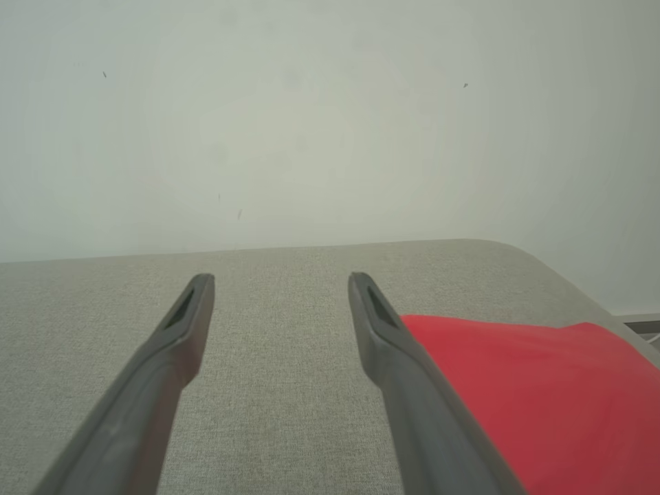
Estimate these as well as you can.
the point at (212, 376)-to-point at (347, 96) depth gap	272 millimeters
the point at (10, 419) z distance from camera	212 millimeters
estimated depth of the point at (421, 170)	591 millimeters
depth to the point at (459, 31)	506 millimeters
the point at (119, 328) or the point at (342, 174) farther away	the point at (342, 174)
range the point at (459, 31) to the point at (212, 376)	561 millimeters
